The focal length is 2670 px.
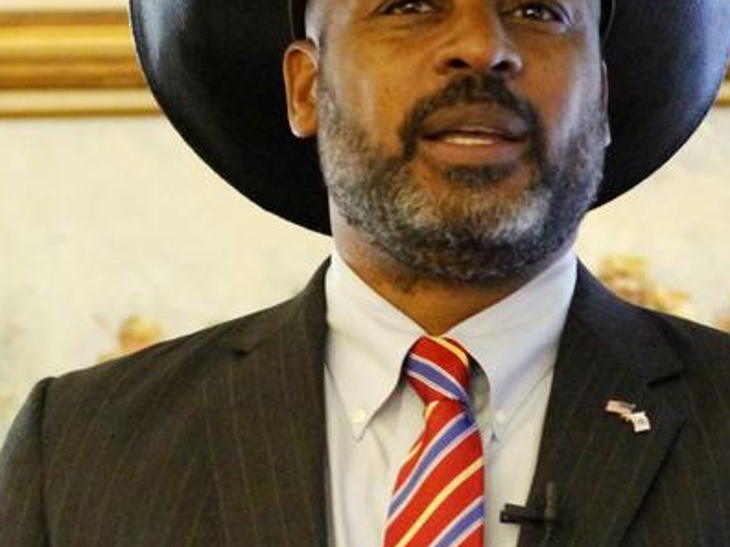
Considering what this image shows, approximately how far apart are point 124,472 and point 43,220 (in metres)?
1.46

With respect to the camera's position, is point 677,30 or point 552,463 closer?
point 552,463

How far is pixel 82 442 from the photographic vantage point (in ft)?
5.83

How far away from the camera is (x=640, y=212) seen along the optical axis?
10.4 ft

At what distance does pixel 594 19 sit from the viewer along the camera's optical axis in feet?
6.15

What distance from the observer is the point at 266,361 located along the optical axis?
1790 mm

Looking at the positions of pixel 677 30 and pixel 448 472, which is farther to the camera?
pixel 677 30

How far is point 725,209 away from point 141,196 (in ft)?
2.28

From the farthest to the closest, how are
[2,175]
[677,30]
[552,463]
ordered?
[2,175] > [677,30] > [552,463]

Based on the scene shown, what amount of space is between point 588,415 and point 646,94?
41 centimetres

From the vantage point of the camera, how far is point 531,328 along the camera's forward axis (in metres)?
1.78

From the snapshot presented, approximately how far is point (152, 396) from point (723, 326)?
1.44 m

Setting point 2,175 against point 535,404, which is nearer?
point 535,404

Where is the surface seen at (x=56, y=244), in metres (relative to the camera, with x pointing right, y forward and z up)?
(-0.36, 3.18, 0.03)

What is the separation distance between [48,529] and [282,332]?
0.21 m

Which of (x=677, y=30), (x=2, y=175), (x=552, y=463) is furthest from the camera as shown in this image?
(x=2, y=175)

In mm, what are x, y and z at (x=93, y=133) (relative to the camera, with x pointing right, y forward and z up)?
(-323, 3197, 166)

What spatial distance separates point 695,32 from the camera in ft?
6.61

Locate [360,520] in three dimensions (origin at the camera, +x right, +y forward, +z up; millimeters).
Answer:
(-3, 1704, -158)

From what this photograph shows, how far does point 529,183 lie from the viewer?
5.73 ft

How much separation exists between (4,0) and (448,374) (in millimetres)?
1629

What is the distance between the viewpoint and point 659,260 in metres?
3.15

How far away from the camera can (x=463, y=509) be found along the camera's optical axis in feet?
5.41
